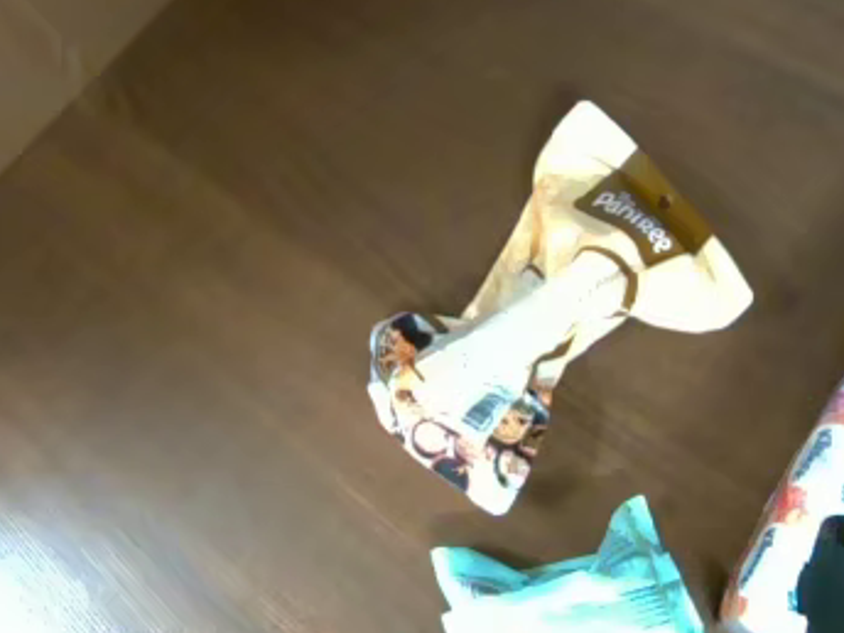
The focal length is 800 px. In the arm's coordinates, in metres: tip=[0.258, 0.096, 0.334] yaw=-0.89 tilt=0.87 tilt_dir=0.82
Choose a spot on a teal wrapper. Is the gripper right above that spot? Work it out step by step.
Teal wrapper: at (575, 617)
Spot straight below the gripper: (513, 612)
Error right in the image ≈ 0.029 m
Error up in the image ≈ -0.001 m
Image right, in the arm's axes = (cos(yaw), sin(yaw)) = (cos(-0.89), sin(-0.89)) = (0.629, -0.777)
Image up, in the arm's axes = (-sin(yaw), cos(yaw)) = (0.777, 0.629)
Move = error right × image right + error up × image up = 0.029 × (0.629, -0.777) + (-0.001) × (0.777, 0.629) = (0.017, -0.023) m
Goal = tip + move = (0.258, 0.096) + (0.017, -0.023) = (0.275, 0.073) m
Distance to move = √(0.017² + (-0.023)²) = 0.029 m
Lined up (within 0.02 m)? 0.029 ≥ 0.02, so no
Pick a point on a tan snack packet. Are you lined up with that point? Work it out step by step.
Tan snack packet: at (575, 295)
Spot straight below the gripper: (513, 612)
Error right in the image ≈ 0.039 m
Error up in the image ≈ 0.159 m
Image right, in the arm's axes = (cos(yaw), sin(yaw)) = (cos(-0.89), sin(-0.89)) = (0.629, -0.777)
Image up, in the arm's axes = (-sin(yaw), cos(yaw)) = (0.777, 0.629)
Move = error right × image right + error up × image up = 0.039 × (0.629, -0.777) + 0.159 × (0.777, 0.629) = (0.148, 0.070) m
Goal = tip + move = (0.258, 0.096) + (0.148, 0.070) = (0.406, 0.166) m
Distance to move = √(0.148² + 0.070²) = 0.164 m
Lined up (within 0.02 m)? 0.164 ≥ 0.02, so no
